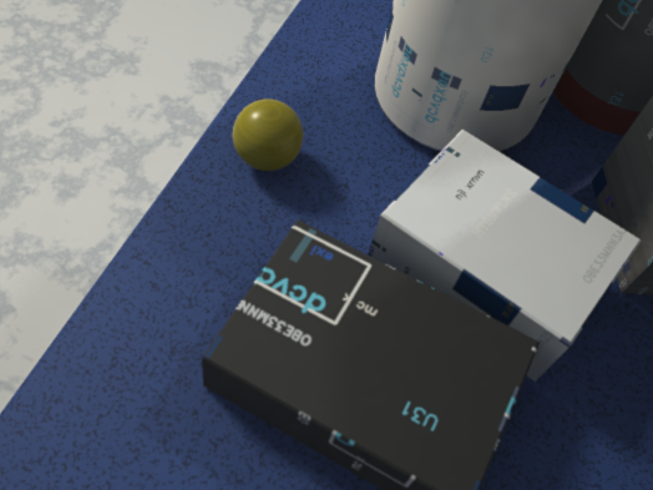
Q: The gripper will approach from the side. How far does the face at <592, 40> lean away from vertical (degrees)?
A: 0
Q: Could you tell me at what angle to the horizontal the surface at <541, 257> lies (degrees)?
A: 0
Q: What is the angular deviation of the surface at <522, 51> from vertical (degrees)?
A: 0
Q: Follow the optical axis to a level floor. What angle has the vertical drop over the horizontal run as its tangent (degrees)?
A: 56
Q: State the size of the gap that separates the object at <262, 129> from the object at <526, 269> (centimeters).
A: 4.7
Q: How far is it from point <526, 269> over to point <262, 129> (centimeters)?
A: 10.9
